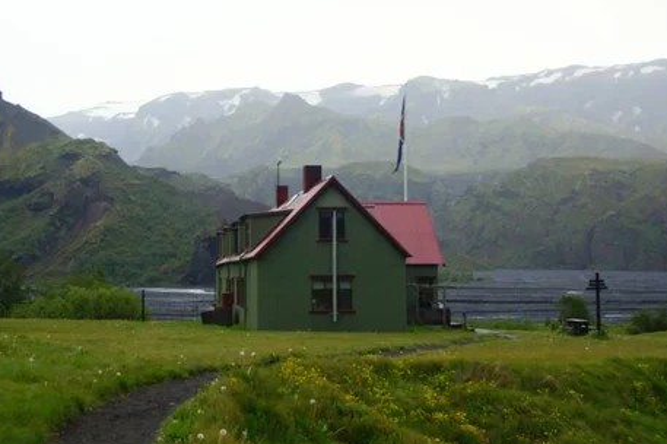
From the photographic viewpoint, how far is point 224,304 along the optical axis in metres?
63.2

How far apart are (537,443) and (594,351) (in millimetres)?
12364

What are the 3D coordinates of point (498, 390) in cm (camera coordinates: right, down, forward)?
(506, 517, 2657)

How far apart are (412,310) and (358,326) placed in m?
7.36

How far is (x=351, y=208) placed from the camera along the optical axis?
53.0m

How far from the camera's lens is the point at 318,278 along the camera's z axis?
52.0m

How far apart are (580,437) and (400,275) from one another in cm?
2799

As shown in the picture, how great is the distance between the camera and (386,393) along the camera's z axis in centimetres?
2439

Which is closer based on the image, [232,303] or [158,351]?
[158,351]

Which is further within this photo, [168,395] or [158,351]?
[158,351]

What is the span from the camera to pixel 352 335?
4649 cm

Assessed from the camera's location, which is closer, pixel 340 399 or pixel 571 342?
pixel 340 399

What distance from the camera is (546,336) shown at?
51.8 m

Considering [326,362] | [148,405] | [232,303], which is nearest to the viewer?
[148,405]

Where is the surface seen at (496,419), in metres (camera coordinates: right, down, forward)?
(4.73, 5.73, 25.09)

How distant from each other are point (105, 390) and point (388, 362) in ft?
30.6

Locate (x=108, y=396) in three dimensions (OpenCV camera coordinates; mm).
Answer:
(-5712, 4434, 21705)

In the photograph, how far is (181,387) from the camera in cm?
2377

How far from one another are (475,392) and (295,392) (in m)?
7.72

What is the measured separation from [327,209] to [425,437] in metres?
31.9

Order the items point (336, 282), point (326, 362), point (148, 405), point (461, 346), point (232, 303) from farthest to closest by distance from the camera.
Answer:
point (232, 303)
point (336, 282)
point (461, 346)
point (326, 362)
point (148, 405)

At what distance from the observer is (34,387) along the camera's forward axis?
19806 millimetres

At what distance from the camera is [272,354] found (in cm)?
2922
